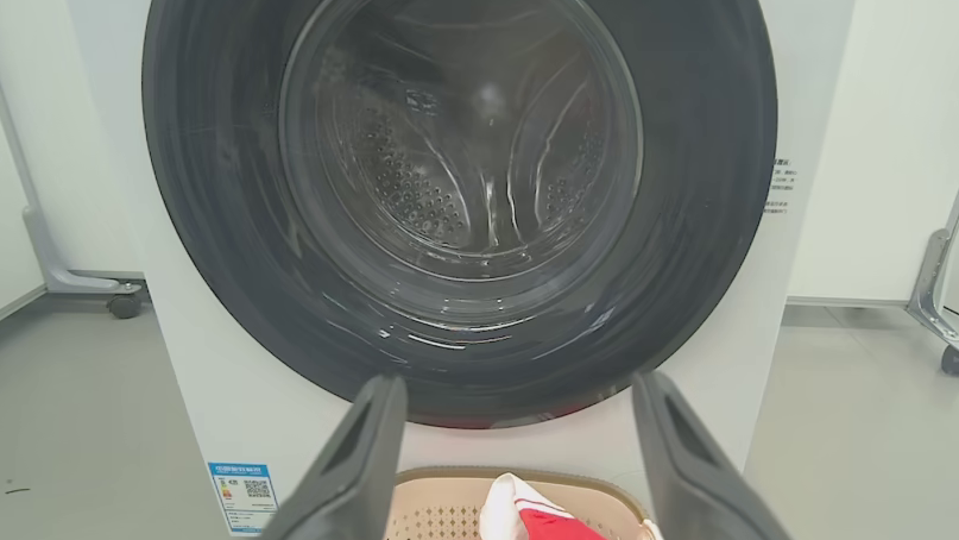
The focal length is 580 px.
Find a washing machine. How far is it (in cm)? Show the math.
Position in the image: (522, 100)
Endpoints: (128, 202), (803, 202)
Span in the image = 803 - 128 = 675 px
True span: about 51.1 cm
Distance = focal length * true span / span in the image = 580 * 51.1 / 675 = 43.9 cm
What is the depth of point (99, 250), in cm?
101.2
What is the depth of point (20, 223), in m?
0.959
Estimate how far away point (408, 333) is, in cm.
47.9
